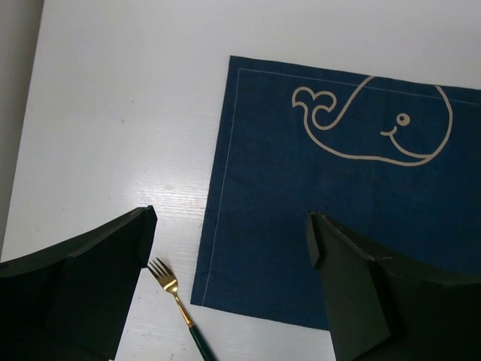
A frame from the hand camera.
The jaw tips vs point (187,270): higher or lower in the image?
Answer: The jaw tips are higher in the image.
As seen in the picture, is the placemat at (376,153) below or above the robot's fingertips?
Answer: The placemat at (376,153) appears above the robot's fingertips in the picture.
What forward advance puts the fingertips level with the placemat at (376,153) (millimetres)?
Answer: Close to 218 millimetres.
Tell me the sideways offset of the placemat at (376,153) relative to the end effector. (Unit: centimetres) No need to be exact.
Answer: Best guess: 20 centimetres right.
